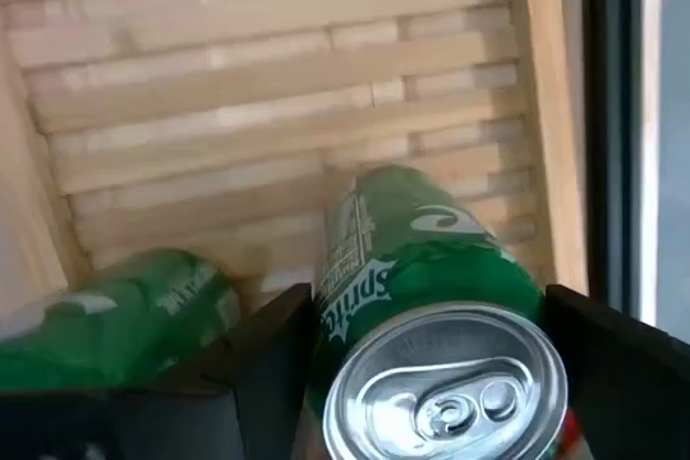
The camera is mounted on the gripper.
[request] How far would my fingertips travel in a straight line to get to the green can at (423, 307)? Tell me briefly.
[reply] Distance is 3.2 cm.
